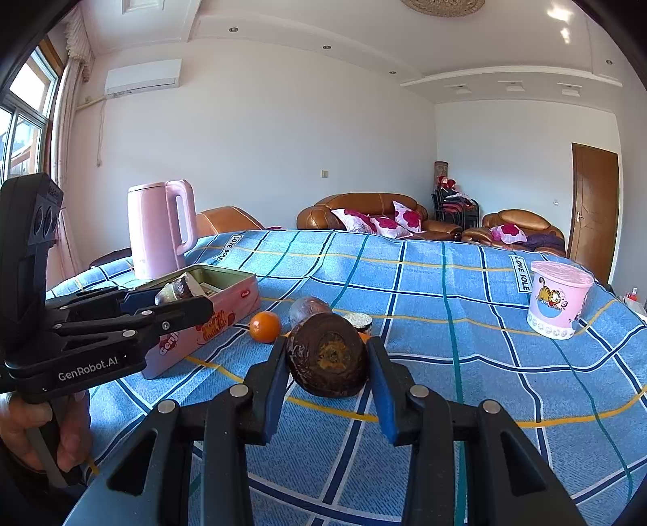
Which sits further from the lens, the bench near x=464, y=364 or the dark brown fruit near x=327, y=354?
bench
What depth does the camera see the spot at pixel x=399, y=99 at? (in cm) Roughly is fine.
312
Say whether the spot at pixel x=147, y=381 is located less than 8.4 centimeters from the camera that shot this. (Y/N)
N
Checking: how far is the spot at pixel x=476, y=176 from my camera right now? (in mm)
3398
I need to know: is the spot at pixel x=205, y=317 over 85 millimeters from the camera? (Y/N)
Y
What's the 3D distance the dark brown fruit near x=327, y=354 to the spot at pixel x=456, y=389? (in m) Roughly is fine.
0.14
